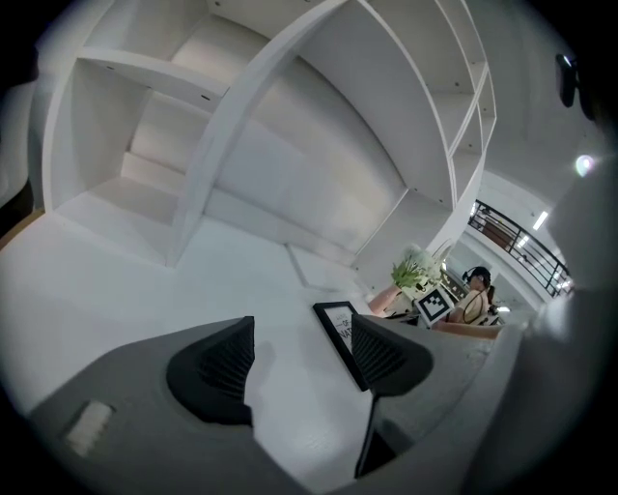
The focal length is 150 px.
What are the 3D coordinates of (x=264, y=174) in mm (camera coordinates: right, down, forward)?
(-123, -202, 385)

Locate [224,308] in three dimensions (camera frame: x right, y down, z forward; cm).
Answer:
(-12.5, 9.7, 19.4)

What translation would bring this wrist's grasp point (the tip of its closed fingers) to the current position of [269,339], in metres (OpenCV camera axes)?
(-0.065, 0.091, 0.087)

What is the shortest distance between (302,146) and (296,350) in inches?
19.24

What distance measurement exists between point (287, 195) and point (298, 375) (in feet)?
1.46

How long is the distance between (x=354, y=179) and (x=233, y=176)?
16.09 inches

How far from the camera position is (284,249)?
18.94 inches

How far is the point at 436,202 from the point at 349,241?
0.43 m

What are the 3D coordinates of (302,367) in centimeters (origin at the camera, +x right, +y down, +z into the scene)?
(-0.7, 18.6, 18.3)

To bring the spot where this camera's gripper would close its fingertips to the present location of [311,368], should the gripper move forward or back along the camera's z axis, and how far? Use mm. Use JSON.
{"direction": "forward", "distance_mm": 78}

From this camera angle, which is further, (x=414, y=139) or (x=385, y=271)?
(x=385, y=271)

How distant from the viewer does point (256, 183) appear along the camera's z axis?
390mm

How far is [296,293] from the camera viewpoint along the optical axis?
0.33 metres

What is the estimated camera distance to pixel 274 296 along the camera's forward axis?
28.2cm

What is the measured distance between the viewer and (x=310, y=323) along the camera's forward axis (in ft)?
0.90

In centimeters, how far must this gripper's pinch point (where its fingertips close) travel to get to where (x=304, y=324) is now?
18.4

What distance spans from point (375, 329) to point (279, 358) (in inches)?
7.10

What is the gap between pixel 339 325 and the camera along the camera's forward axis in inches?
12.09

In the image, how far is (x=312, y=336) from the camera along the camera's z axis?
0.25m

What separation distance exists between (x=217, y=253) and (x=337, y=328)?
0.996 ft

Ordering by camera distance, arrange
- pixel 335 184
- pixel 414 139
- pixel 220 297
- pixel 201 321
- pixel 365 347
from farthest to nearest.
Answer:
1. pixel 335 184
2. pixel 414 139
3. pixel 220 297
4. pixel 201 321
5. pixel 365 347

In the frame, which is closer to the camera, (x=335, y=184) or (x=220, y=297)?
(x=220, y=297)

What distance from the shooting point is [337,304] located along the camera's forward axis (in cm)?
37.3

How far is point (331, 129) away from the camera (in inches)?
14.64

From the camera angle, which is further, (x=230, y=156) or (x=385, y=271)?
(x=385, y=271)

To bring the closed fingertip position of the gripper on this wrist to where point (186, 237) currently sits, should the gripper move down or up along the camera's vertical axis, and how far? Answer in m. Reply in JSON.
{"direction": "up", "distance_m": 0.068}

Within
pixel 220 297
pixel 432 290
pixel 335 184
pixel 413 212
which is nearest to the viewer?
pixel 220 297
